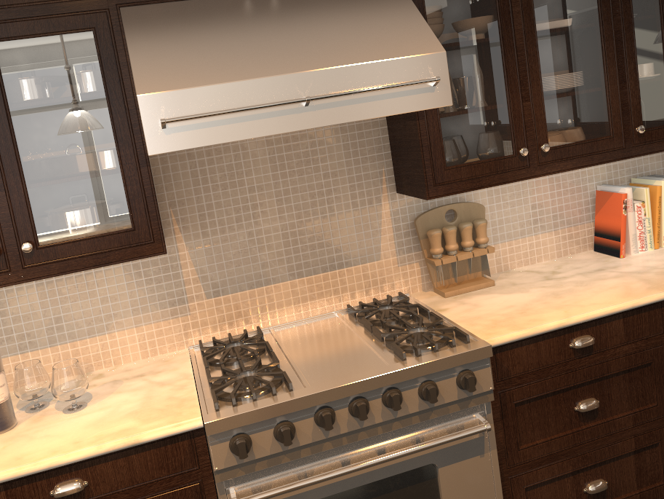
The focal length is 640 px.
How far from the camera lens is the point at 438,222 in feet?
8.57

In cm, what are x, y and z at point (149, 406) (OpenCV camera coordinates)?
(-56, 48, 202)

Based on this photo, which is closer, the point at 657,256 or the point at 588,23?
the point at 588,23

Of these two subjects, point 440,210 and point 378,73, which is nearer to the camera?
point 378,73

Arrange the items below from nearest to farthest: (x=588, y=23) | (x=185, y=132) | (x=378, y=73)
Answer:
(x=185, y=132) → (x=378, y=73) → (x=588, y=23)

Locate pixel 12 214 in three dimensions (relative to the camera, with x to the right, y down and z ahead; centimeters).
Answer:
(-98, -11, 195)

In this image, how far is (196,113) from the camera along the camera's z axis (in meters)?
1.76

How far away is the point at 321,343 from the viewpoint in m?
2.31

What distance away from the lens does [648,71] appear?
250cm

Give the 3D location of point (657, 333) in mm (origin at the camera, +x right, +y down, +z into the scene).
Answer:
(1158, 294, 2328)

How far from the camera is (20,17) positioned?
1.85m

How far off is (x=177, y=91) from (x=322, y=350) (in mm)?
1012

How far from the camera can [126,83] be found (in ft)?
6.46

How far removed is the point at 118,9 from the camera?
1925 mm

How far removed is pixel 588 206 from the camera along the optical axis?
287 centimetres

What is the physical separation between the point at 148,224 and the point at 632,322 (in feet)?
5.55

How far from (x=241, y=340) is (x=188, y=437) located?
1.86ft

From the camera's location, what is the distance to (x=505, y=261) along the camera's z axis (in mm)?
2800

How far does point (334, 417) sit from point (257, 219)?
2.80 feet

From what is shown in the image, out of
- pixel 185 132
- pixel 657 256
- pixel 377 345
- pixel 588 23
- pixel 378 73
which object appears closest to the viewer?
pixel 185 132

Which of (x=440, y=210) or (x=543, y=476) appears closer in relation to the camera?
(x=543, y=476)

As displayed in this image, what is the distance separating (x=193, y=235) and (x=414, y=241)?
90 cm

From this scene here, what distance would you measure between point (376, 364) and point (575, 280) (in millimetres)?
983
